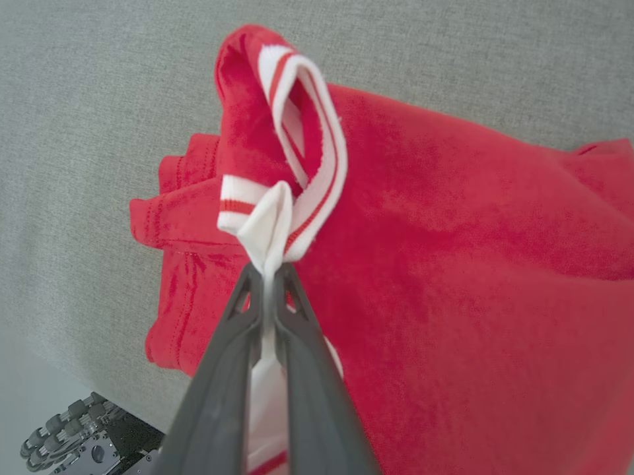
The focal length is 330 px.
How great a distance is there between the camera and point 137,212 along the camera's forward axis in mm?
161

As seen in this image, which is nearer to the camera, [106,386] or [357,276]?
[357,276]

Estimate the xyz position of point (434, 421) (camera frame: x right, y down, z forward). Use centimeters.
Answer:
(5.5, 8.6, 15.7)

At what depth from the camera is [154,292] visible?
200 mm

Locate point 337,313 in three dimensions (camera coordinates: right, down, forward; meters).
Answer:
(0.010, 0.038, 0.165)

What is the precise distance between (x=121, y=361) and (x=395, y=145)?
8.75 inches

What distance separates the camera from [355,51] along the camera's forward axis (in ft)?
0.601

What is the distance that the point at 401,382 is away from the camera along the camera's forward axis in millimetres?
160

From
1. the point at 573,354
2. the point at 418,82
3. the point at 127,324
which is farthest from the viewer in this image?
the point at 127,324

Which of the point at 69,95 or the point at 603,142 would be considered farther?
the point at 69,95

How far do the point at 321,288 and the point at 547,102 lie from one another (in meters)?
0.142

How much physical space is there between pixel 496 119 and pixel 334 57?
0.299 ft

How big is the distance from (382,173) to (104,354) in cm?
22.2

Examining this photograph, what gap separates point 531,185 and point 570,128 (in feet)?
0.138

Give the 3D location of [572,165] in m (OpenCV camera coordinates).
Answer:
(0.114, -0.032, 0.155)

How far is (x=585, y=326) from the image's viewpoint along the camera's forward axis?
0.146m

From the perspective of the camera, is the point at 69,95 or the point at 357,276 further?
the point at 69,95

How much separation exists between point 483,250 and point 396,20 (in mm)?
132

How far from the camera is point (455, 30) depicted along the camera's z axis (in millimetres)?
176

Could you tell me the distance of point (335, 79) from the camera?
183 millimetres

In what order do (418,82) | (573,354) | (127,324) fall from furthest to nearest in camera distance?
1. (127,324)
2. (418,82)
3. (573,354)

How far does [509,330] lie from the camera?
154 millimetres

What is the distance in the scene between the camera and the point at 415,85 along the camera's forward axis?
176 mm
